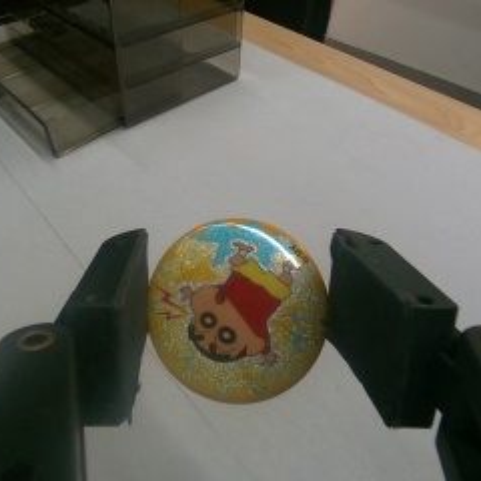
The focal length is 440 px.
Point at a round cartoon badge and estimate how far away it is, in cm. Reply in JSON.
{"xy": [235, 285], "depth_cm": 8.5}
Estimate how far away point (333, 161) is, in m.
0.333
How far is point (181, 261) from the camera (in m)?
0.087
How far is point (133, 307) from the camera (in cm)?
8.0
